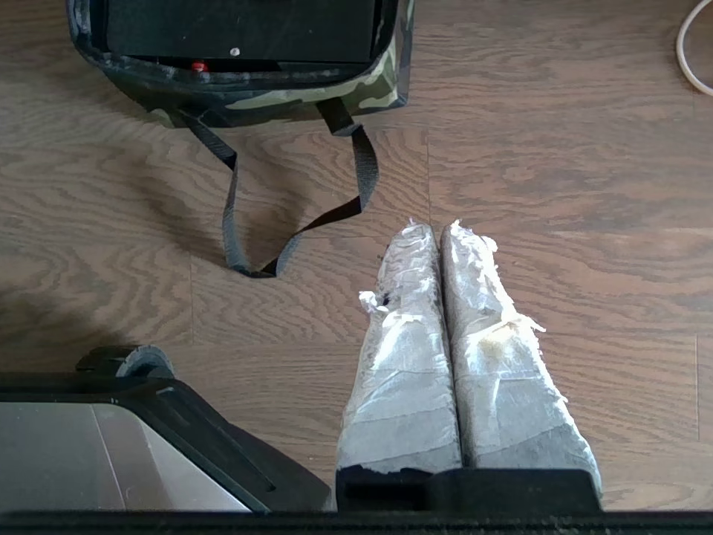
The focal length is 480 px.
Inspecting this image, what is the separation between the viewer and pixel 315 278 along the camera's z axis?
23.66 inches

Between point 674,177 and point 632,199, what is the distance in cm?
5.7

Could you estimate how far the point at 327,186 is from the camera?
0.598 m

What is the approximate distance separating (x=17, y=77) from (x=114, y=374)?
42.8cm

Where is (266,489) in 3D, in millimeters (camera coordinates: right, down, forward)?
(-72, 178, 387)

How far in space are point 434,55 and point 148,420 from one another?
50.1 centimetres

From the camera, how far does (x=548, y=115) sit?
1.840 feet

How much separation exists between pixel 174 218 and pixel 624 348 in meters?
0.583

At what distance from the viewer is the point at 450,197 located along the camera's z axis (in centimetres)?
57.7

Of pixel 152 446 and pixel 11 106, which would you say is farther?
pixel 11 106

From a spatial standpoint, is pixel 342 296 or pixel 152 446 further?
pixel 342 296

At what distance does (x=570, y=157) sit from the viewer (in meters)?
0.556

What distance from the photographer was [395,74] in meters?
0.489

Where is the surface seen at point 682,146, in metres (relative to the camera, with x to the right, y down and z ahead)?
(0.394, -0.147, 0.538)

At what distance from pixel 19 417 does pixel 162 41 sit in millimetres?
350

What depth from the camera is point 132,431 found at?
36.0cm

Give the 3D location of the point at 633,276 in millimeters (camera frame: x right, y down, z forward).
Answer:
(335, 10, 545)

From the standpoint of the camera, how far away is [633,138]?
0.546 m

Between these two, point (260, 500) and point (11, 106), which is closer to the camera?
point (260, 500)

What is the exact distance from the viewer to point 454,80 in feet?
1.895

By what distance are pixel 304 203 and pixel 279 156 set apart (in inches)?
2.62
